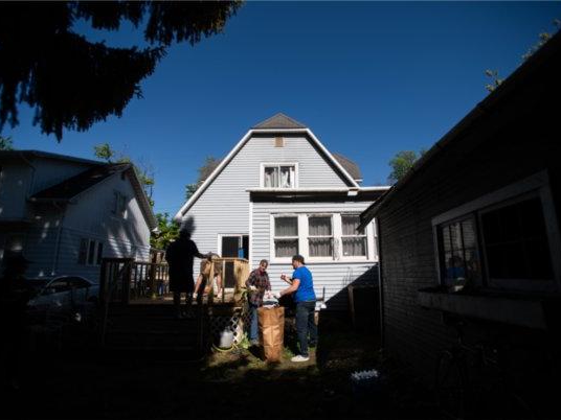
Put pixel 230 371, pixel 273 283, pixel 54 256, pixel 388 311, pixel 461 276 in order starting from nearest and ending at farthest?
1. pixel 461 276
2. pixel 230 371
3. pixel 388 311
4. pixel 273 283
5. pixel 54 256

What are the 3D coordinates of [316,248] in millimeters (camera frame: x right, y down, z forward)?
(1421, 1482, 11974)

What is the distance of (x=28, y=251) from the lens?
14.4 meters

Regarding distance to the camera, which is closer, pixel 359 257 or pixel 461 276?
pixel 461 276

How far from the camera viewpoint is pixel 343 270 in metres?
11.8

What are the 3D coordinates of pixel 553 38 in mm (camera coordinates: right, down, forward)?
(2001, -1262, 2187)

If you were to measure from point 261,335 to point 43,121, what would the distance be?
229 inches

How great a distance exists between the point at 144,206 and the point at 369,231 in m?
17.4

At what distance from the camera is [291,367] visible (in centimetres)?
664

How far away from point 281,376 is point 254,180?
38.5ft

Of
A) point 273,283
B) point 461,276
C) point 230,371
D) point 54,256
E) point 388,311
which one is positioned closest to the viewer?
point 461,276

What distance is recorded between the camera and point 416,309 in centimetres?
615

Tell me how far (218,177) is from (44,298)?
9.07 m

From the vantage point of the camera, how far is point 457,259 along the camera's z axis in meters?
4.74

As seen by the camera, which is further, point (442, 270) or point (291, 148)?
point (291, 148)

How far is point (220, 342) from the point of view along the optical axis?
8412 millimetres

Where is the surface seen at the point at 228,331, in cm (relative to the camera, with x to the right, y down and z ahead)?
(-140, 333, 852)

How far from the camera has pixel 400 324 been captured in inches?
274

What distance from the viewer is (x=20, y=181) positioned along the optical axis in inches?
579

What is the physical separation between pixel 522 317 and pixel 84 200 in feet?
59.4

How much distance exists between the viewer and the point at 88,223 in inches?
650

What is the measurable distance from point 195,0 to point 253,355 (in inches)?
295
